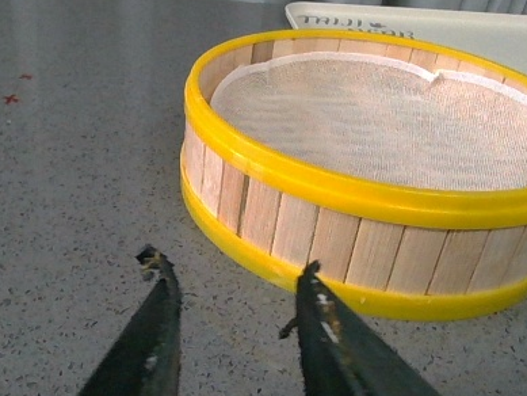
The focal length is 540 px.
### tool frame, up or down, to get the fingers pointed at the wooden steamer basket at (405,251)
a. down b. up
a

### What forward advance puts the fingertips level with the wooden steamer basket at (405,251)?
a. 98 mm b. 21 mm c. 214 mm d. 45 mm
a

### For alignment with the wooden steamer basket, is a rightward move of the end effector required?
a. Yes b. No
a

